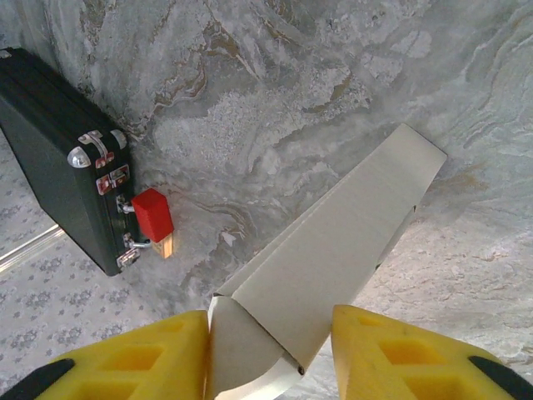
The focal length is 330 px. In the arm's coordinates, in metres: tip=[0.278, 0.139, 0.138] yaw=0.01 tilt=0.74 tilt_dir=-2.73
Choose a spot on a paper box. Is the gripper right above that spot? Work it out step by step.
Paper box: pixel (271, 312)
Spot straight below the gripper: (271, 323)
Gap right in the picture ~ -0.002 m
Gap up in the picture ~ 0.002 m
Picture right, in the arm's axes = (cos(yaw), sin(yaw)) = (cos(0.01), sin(0.01)) = (1.000, 0.010)
Picture up, in the arm's axes = (-sin(yaw), cos(yaw)) = (-0.010, 1.000)
Move = gap right * picture right + gap up * picture up = -0.002 * (1.000, 0.010) + 0.002 * (-0.010, 1.000) = (-0.002, 0.002) m
Target = tip + move = (0.278, 0.139) + (-0.002, 0.002) = (0.276, 0.141) m
Distance to move = sqrt((-0.002)**2 + 0.002**2) = 0.003 m
Lined up (within 0.02 m)? 0.003 < 0.02, so yes
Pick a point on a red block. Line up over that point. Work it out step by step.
Red block: pixel (151, 204)
Spot straight below the gripper: (271, 323)
Gap right in the picture ~ -0.261 m
Gap up in the picture ~ -0.161 m (measured in the arm's xy plane; from this camera angle, the point appears above the landing spot)
Picture right, in the arm's axes = (cos(yaw), sin(yaw)) = (cos(0.01), sin(0.01)) = (1.000, 0.010)
Picture up, in the arm's axes = (-sin(yaw), cos(yaw)) = (-0.010, 1.000)
Move = gap right * picture right + gap up * picture up = -0.261 * (1.000, 0.010) + (-0.161) * (-0.010, 1.000) = (-0.259, -0.164) m
Target = tip + move = (0.278, 0.139) + (-0.259, -0.164) = (0.019, -0.025) m
Distance to move = sqrt((-0.259)**2 + (-0.164)**2) = 0.307 m
Already lined up (within 0.02 m)? 0.307 >= 0.02, so no
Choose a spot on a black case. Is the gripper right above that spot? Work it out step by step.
Black case: pixel (71, 152)
Spot straight below the gripper: (271, 323)
Gap right in the picture ~ -0.301 m
Gap up in the picture ~ -0.082 m (measured in the arm's xy plane; from this camera angle, the point appears above the landing spot)
Picture right, in the arm's axes = (cos(yaw), sin(yaw)) = (cos(0.01), sin(0.01)) = (1.000, 0.010)
Picture up, in the arm's axes = (-sin(yaw), cos(yaw)) = (-0.010, 1.000)
Move = gap right * picture right + gap up * picture up = -0.301 * (1.000, 0.010) + (-0.082) * (-0.010, 1.000) = (-0.300, -0.085) m
Target = tip + move = (0.278, 0.139) + (-0.300, -0.085) = (-0.022, 0.054) m
Distance to move = sqrt((-0.300)**2 + (-0.085)**2) = 0.312 m
Lined up (within 0.02 m)? 0.312 >= 0.02, so no
